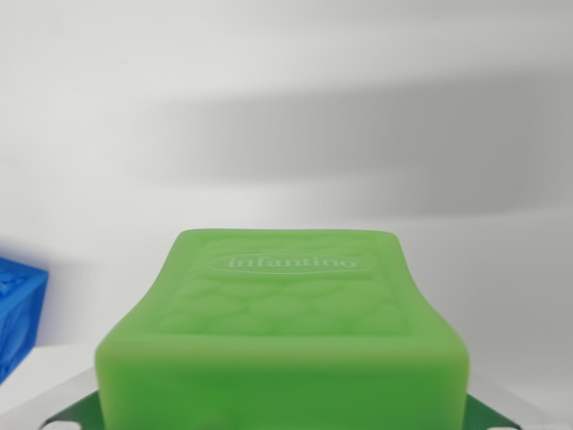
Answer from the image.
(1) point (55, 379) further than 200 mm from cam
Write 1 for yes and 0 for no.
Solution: 1
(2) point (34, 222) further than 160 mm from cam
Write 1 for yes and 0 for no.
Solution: 1
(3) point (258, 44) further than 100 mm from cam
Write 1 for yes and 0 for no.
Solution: 1
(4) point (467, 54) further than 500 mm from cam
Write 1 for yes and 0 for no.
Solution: 0
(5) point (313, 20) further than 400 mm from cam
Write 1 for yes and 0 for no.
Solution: 0
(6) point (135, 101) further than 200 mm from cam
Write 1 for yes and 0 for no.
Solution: 1
